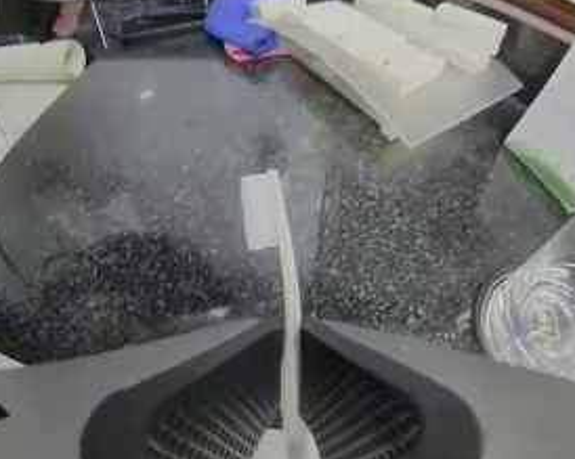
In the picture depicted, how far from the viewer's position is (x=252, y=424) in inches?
3.95

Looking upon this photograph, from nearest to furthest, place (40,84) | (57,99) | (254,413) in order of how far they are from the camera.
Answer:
1. (254,413)
2. (57,99)
3. (40,84)

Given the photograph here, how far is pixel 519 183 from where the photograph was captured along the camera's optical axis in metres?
0.24

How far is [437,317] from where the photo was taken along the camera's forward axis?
0.600 ft

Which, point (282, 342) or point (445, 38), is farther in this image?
point (445, 38)

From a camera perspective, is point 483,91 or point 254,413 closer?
point 254,413

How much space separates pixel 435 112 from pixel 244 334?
226 millimetres

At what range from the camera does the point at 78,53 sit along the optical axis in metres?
0.51

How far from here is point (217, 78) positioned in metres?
0.32

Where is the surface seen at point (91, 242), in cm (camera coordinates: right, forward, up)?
(-13.9, 20.8, -1.4)

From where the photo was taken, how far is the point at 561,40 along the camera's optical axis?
0.21 m

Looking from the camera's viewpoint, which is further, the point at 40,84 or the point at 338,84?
the point at 40,84

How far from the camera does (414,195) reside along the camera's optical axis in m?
0.23

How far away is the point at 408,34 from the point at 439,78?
0.283 ft

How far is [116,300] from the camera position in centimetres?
18.8

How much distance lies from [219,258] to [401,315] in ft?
0.39

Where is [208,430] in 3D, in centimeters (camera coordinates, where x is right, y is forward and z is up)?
(-2.1, 8.0, -5.4)

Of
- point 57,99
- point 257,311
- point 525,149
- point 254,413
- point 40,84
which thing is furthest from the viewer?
point 40,84

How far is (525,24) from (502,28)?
1.26 inches

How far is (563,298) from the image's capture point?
11.7 centimetres

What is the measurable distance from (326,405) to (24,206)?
0.883ft

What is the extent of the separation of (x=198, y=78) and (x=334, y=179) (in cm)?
20.5

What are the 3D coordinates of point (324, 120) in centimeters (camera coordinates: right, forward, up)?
(3.4, 27.9, 10.0)
